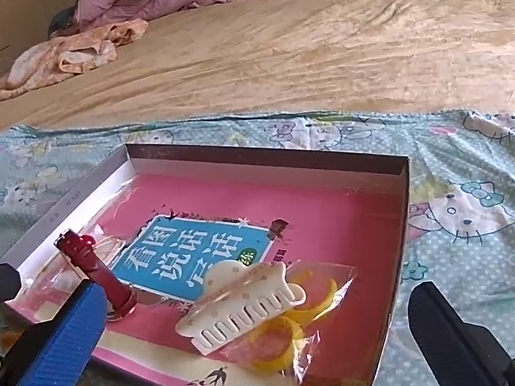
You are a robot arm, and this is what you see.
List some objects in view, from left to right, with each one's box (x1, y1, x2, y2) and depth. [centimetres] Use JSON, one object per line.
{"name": "dark red toy", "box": [55, 230, 137, 321], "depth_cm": 22.1}
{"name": "white plastic comb", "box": [175, 260, 306, 355], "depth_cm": 21.0}
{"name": "clear plastic bag", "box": [178, 262, 355, 383], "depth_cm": 21.6}

